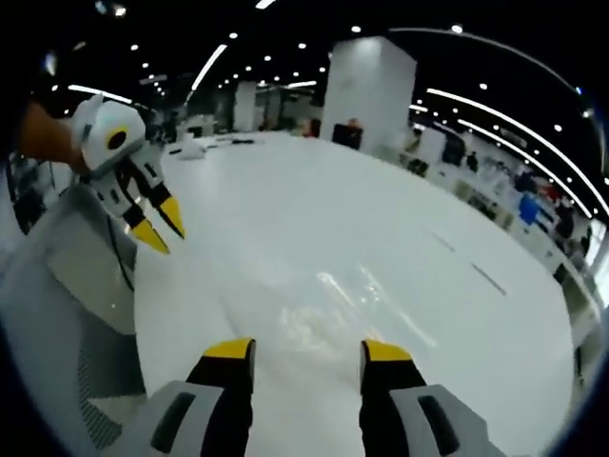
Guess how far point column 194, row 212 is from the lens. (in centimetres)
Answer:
36.1 cm.
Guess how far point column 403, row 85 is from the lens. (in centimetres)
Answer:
204.8 cm.
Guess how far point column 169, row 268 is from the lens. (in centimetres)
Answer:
23.8 cm.
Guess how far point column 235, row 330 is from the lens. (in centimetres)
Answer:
18.9 cm.
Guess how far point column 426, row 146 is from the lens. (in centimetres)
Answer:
202.1 cm.
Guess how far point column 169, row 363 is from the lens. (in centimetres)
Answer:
13.9 cm.
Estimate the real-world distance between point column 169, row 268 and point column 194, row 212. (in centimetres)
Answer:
15.8 cm.
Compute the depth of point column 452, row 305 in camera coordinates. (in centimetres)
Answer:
24.7 cm.
